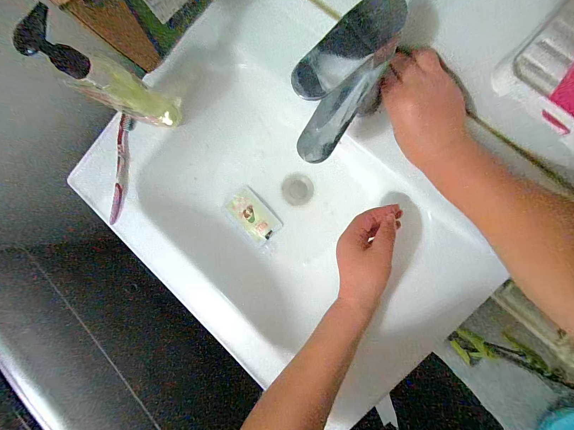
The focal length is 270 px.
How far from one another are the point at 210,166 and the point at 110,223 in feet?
0.641

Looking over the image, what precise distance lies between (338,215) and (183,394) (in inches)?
16.13

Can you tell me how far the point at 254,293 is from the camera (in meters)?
0.470

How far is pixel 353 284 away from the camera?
12.41 inches

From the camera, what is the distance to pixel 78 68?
283mm

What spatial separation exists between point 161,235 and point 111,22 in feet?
1.016

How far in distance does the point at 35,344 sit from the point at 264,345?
1.016 ft

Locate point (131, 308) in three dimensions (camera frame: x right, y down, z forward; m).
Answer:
(-0.274, 0.165, 0.468)

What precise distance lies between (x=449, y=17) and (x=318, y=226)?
34.0 cm

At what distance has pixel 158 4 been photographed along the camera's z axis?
37.0 cm

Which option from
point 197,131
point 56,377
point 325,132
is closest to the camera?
point 325,132

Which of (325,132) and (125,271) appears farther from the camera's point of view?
(125,271)

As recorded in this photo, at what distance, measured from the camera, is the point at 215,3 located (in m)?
0.403

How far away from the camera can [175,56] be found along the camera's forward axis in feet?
1.406

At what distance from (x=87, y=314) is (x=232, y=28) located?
0.508 metres

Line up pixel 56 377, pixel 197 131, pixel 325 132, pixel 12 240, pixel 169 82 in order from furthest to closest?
pixel 197 131
pixel 169 82
pixel 56 377
pixel 12 240
pixel 325 132

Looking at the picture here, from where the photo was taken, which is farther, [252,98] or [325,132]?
[252,98]

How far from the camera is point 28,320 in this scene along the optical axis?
0.351 m

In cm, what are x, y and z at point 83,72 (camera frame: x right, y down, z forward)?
(-22.4, -15.8, 28.9)

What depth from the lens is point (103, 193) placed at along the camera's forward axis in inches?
18.12

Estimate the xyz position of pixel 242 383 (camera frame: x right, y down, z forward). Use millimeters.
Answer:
(-79, 301, 482)

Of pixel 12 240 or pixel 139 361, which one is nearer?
pixel 12 240

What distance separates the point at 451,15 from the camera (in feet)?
0.840
